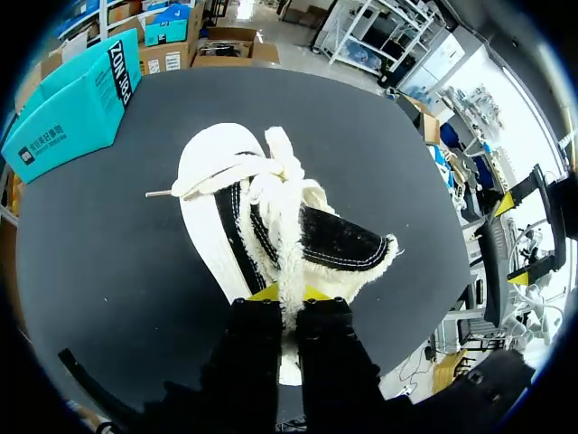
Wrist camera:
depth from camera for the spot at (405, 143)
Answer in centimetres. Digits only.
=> 44.7
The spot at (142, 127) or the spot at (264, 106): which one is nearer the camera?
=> spot at (142, 127)
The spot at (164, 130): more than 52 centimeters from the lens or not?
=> No.
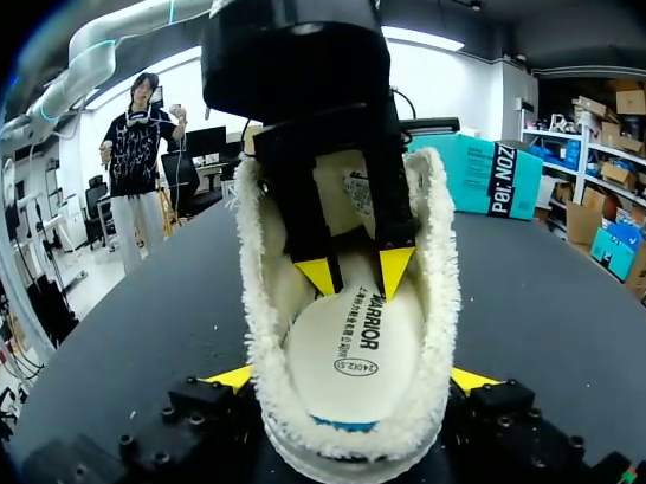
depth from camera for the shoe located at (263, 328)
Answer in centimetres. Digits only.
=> 8.7
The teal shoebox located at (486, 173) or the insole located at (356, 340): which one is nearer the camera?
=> insole
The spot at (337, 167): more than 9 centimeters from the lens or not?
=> Yes.
